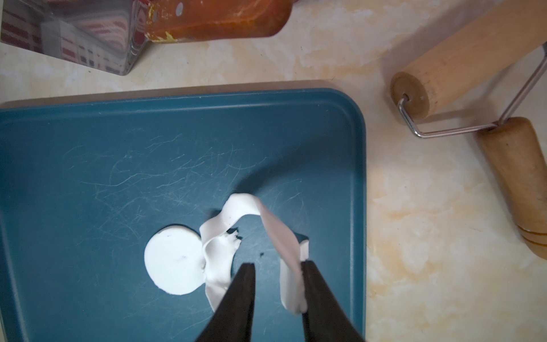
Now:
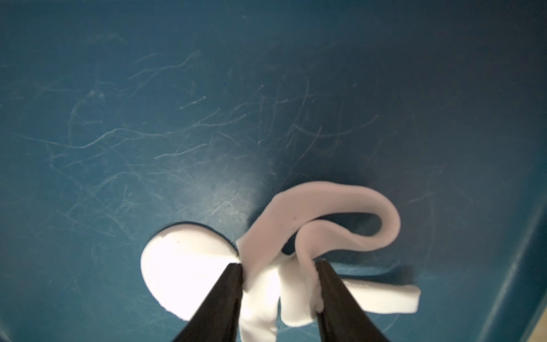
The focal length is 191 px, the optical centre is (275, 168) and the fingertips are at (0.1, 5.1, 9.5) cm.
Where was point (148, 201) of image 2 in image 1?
[151, 213]
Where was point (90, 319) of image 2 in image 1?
[103, 309]
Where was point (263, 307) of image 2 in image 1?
[218, 272]
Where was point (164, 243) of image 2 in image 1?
[159, 237]
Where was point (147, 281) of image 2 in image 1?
[148, 268]
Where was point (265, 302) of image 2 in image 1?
[219, 268]
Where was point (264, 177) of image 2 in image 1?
[215, 192]
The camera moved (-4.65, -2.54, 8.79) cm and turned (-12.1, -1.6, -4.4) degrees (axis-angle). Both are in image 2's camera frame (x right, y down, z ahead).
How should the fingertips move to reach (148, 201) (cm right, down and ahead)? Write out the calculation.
Match in image 1: (151, 213)
Lens distortion: small
Without the rotation = (151, 213) rotated by (12.1, 1.6, 4.4) degrees = (160, 162)
Parallax in y = 162 - 201 = -39 px
Pixels from centre = 162 - 168 = -6 px
Depth = (focal length * move down - pixels from centre * move ahead) / parallax = (191 * (-2.54) - (-6) * 8.79) / (-39) = (-485.14 - (-52.74)) / (-39) = -432.4 / (-39) = 11.1 cm
Right of the camera = (x - centre x) * depth / focal length = (148 - 275) * 11.1 / 191 = -7.4 cm
Down from the camera = (y - centre y) * depth / focal length = (201 - 168) * 11.1 / 191 = 1.9 cm
Offset = (right, down, depth) - fingertips = (-7.4, 1.9, 11.1) - (0.1, 5.1, 9.5) = (-7.5, -3.2, 1.6) cm
Between the fingers? no
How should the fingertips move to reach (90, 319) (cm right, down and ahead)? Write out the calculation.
Match in image 1: (103, 309)
Lens distortion: small
Without the rotation = (103, 309) rotated by (12.1, 1.6, 4.4) degrees = (123, 241)
Parallax in y = 241 - 319 = -78 px
Pixels from centre = 241 - 168 = 73 px
Depth = (focal length * move down - pixels from centre * move ahead) / parallax = (191 * (-2.54) - 73 * 8.79) / (-78) = (-485.14 - 641.67) / (-78) = -1126.81 / (-78) = 14.4 cm
Right of the camera ~ -14.0 cm
Down from the camera ~ 10.6 cm
Offset = (right, down, depth) - fingertips = (-14.0, 10.6, 14.4) - (0.1, 5.1, 9.5) = (-14.1, 5.5, 4.9) cm
Between the fingers? no
